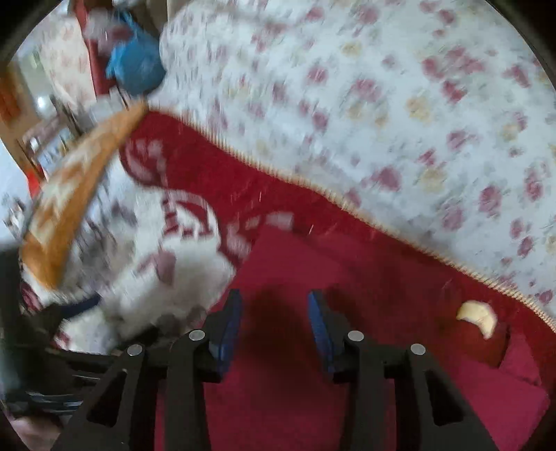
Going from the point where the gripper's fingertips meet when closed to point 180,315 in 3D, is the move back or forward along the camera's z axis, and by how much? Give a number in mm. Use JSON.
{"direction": "forward", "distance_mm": 36}

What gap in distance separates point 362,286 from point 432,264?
98 mm

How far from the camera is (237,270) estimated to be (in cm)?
18.6

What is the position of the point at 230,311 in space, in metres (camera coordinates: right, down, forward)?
(-0.021, 0.034, 0.094)

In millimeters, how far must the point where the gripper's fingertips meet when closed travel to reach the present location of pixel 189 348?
70

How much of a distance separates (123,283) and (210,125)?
28.8 centimetres

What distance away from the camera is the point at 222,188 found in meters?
0.285

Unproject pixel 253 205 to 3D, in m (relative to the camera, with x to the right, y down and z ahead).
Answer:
(-0.026, -0.041, 0.256)

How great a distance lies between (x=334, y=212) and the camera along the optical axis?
0.235m

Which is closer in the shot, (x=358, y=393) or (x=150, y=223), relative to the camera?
(x=358, y=393)

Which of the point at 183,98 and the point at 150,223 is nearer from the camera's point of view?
the point at 150,223

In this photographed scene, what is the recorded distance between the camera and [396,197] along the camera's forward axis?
0.190m

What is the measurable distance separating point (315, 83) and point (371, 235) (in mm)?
185

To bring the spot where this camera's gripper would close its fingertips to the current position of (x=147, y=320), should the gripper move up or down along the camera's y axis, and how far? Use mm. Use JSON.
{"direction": "down", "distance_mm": 42}

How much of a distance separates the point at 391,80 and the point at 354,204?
0.490ft

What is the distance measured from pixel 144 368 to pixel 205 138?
1.108 feet

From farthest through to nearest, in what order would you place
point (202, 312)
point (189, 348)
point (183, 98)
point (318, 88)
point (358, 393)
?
1. point (183, 98)
2. point (318, 88)
3. point (202, 312)
4. point (189, 348)
5. point (358, 393)

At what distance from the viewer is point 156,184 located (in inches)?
11.20

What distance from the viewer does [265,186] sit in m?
0.272

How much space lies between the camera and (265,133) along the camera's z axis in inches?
10.32

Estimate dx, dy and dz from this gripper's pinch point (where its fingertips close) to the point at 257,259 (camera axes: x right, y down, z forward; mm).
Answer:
(-16, -19, 53)

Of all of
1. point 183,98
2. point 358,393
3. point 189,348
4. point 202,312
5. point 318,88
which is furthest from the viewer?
point 183,98

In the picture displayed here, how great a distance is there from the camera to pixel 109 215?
0.249 m

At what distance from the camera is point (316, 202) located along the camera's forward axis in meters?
0.243

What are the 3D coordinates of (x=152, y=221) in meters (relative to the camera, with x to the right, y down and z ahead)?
(-0.182, -0.026, 0.278)

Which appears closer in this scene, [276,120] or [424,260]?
[424,260]

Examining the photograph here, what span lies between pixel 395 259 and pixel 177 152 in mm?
330
